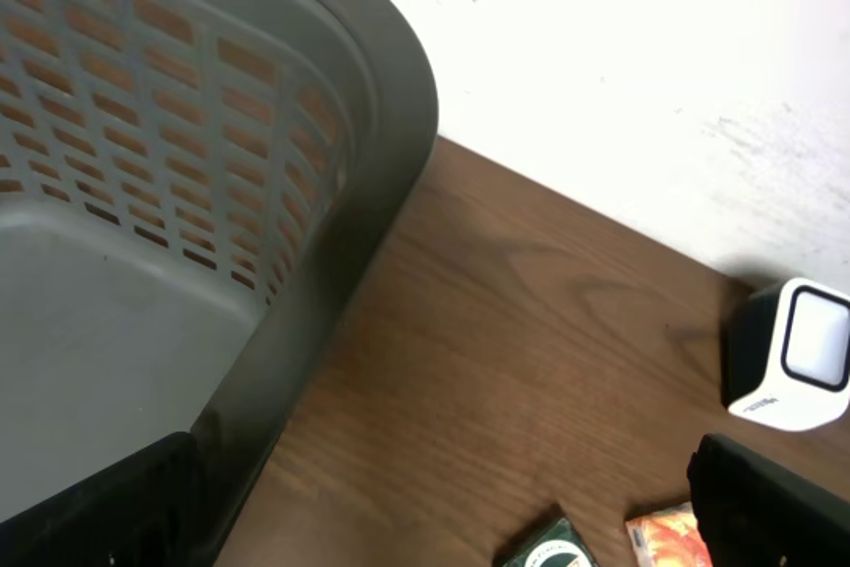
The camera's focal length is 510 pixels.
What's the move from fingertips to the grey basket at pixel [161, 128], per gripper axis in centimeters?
Looks like 13.7 centimetres to the left, 3.1 centimetres up and 18.7 centimetres forward.
